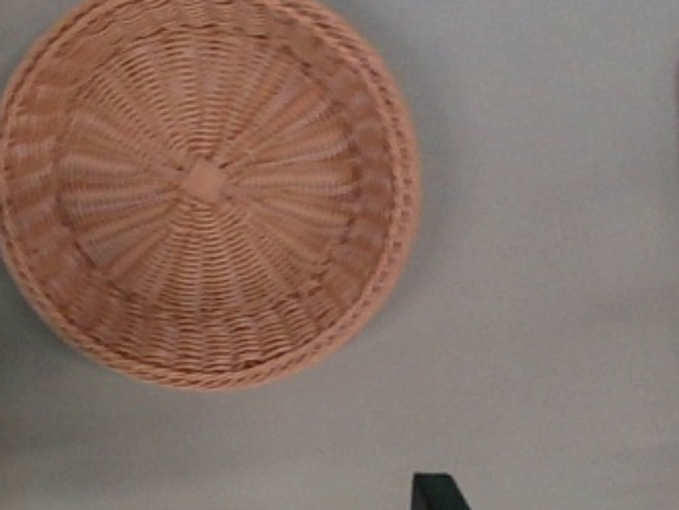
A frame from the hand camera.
Judge whether pixel (233, 461) lies more than 120 cm away from the camera.
A. No B. Yes
Answer: A. No
How long would a straight line from pixel (293, 418) to pixel (233, 461) be?
A. 6.4 cm B. 10.7 cm C. 3.8 cm D. 2.3 cm
Answer: A. 6.4 cm
For the log: distance between pixel (118, 149) and pixel (324, 62)?
A. 30.7 cm B. 8.2 cm C. 15.9 cm D. 4.2 cm
Answer: C. 15.9 cm
In three-dimensional space, how far apart are pixel (118, 375) and pixel (163, 451)?
A. 7.7 cm B. 4.6 cm
Answer: A. 7.7 cm
Does the camera see pixel (324, 62) at a greater distance than pixel (163, 451)?
A. Yes B. No
Answer: B. No
40 cm — is pixel (118, 149) closer than that to the camera?
A. No B. Yes
Answer: A. No
Find the depth of pixel (552, 15).
A. 57.0 cm B. 555.5 cm C. 121.8 cm D. 260.1 cm
Answer: A. 57.0 cm
